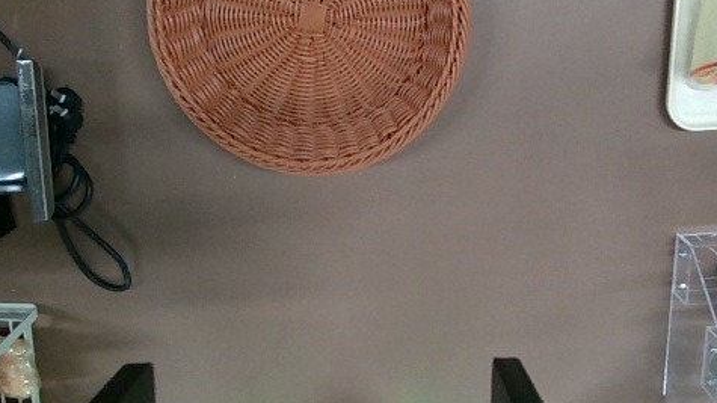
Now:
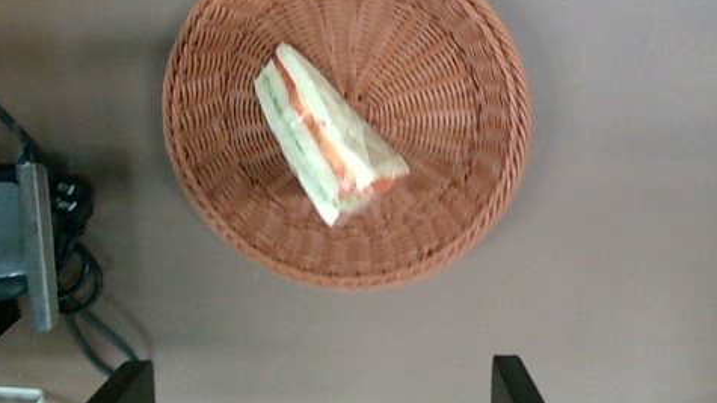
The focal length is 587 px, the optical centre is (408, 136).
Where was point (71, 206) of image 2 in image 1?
[63, 111]
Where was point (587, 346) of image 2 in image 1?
[536, 231]
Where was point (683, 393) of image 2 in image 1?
[624, 272]
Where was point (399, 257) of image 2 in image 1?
[361, 142]
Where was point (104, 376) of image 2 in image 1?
[95, 287]
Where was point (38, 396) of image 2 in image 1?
[31, 309]
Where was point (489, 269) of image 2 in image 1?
[444, 162]
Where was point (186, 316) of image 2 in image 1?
[170, 221]
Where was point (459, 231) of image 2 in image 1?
[413, 115]
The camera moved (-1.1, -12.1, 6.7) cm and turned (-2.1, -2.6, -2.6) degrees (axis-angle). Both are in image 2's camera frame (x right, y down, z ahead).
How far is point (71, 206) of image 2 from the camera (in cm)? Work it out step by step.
In image 1: (63, 111)
Lens distortion: small
Without the rotation = (63, 111) rotated by (2.1, 2.6, 2.6) degrees = (99, 76)
Shift in y = 76 − 206 = -130 px
Pixels from centre = 76 − 136 = -60 px
Depth = (focal length × move down − pixels from centre × move ahead) / shift = (587 × (-12.1) − (-60) × 6.7) / (-130) = (-7102.7 − (-402)) / (-130) = -6700.7 / (-130) = 51.5 cm
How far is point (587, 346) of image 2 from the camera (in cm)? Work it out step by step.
In image 1: (536, 231)
Lens distortion: small
Without the rotation = (536, 231) rotated by (2.1, 2.6, 2.6) degrees = (559, 216)
Shift in y = 216 − 346 = -130 px
Pixels from centre = 216 − 136 = 80 px
Depth = (focal length × move down − pixels from centre × move ahead) / shift = (587 × (-12.1) − 80 × 6.7) / (-130) = (-7102.7 − 536) / (-130) = -7638.7 / (-130) = 58.8 cm
